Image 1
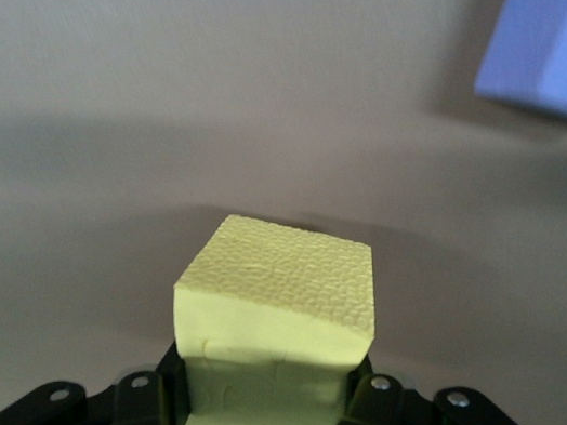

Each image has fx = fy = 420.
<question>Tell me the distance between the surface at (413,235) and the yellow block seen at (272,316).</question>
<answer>12.0 cm</answer>
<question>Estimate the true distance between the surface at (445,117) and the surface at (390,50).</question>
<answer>4.1 cm</answer>
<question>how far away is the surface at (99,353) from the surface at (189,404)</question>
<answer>13.5 cm</answer>
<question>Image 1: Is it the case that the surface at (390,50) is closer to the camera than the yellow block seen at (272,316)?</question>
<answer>Nope</answer>
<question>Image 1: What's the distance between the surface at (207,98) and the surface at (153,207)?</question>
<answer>6.3 cm</answer>
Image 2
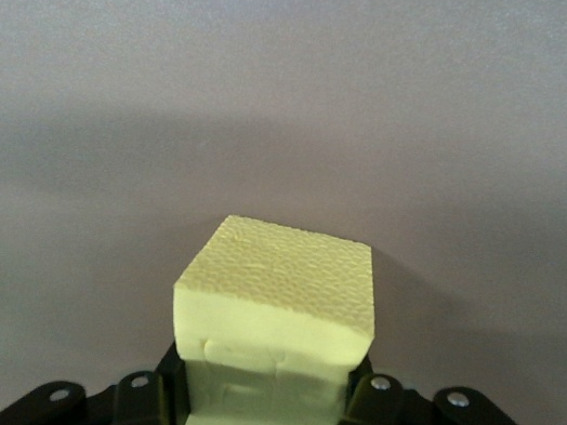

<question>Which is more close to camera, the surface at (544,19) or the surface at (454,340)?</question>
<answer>The surface at (544,19)</answer>
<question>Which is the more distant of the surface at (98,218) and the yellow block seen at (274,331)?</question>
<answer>The surface at (98,218)</answer>
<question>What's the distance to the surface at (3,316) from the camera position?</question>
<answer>20.6 cm</answer>
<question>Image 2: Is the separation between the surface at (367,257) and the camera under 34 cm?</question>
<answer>Yep</answer>
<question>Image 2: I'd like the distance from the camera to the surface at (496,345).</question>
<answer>17.4 cm</answer>
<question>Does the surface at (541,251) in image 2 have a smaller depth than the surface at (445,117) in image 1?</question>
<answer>Yep</answer>
